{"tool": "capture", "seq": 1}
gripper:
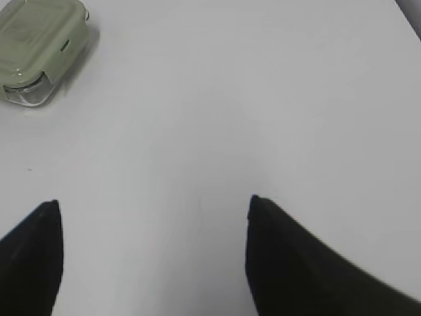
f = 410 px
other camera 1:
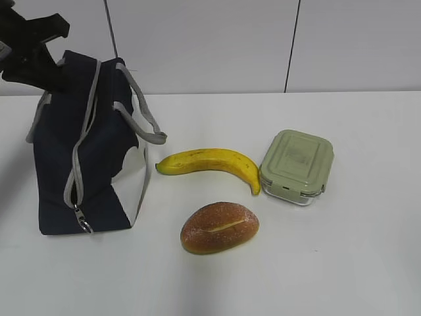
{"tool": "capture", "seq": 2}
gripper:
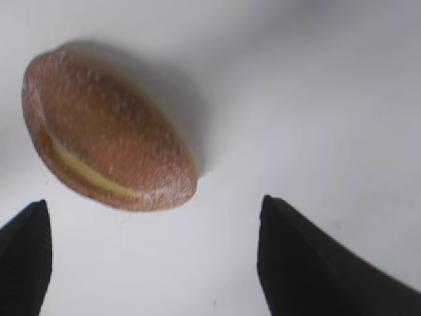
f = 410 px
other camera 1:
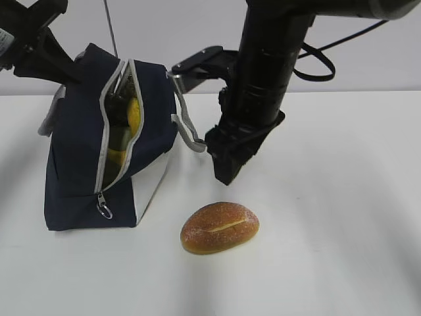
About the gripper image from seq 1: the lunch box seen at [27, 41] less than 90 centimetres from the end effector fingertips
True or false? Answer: true
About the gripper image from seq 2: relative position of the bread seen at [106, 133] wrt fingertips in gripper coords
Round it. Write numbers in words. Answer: left: two centimetres; up: zero centimetres; forward: seven centimetres
